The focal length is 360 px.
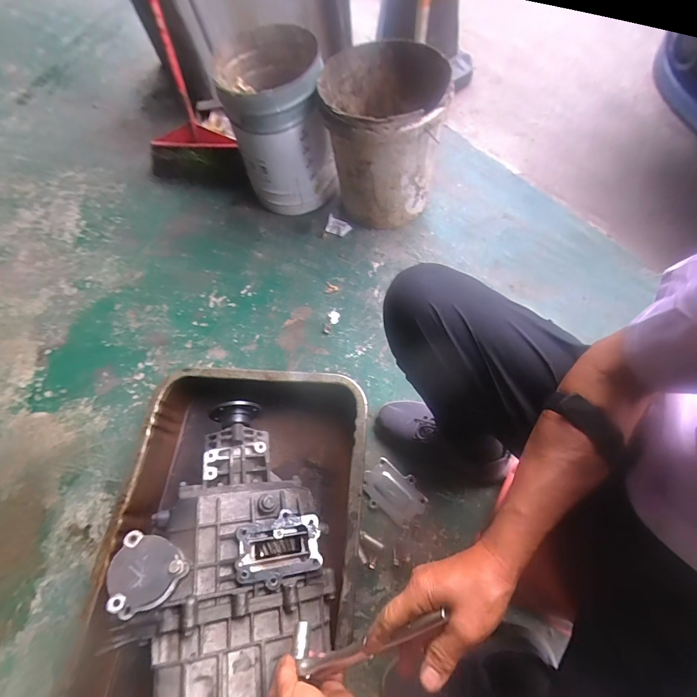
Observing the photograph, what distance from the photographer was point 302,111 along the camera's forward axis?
0.773 m

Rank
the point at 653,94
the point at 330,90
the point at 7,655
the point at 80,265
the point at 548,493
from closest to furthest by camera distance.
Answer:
the point at 548,493, the point at 7,655, the point at 330,90, the point at 80,265, the point at 653,94

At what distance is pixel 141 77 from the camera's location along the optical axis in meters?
1.304

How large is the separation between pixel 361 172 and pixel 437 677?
87.2 centimetres

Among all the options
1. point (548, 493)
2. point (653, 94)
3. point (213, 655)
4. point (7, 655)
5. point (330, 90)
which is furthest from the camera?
point (653, 94)

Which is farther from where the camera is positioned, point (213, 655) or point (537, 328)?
point (213, 655)

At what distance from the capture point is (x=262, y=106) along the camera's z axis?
0.730 meters

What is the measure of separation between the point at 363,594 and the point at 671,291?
64.5cm

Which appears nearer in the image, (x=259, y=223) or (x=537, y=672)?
(x=537, y=672)

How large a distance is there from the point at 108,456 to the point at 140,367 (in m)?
0.204

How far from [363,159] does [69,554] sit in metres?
1.007

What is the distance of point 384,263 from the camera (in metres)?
0.960

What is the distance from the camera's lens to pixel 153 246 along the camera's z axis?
1.026 metres

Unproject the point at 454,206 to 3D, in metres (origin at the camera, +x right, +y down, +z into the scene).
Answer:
(0.310, -0.413, 1.047)

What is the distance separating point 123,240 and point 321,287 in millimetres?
617

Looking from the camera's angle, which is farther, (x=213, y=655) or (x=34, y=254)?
(x=34, y=254)

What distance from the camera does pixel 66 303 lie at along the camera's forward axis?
0.966 metres

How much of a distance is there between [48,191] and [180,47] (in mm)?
613

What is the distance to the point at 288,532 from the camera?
559 millimetres

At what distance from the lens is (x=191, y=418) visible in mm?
790

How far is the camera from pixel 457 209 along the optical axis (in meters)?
1.039

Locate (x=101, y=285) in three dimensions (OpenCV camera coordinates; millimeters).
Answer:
(-685, -175, 998)

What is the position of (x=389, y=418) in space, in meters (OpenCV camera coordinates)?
(0.083, 0.143, 0.733)
